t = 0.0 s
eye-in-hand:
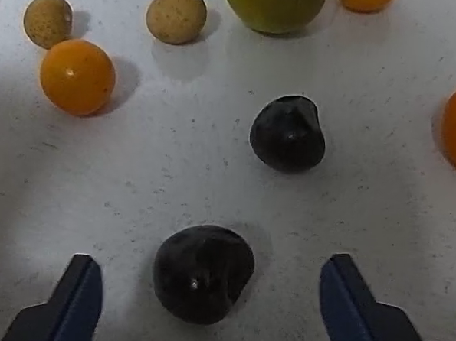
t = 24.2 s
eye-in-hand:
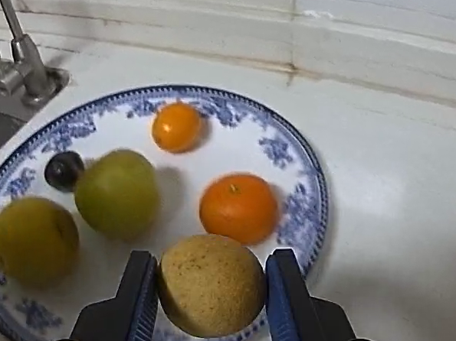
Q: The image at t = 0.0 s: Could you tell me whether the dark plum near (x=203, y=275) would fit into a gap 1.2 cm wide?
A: No.
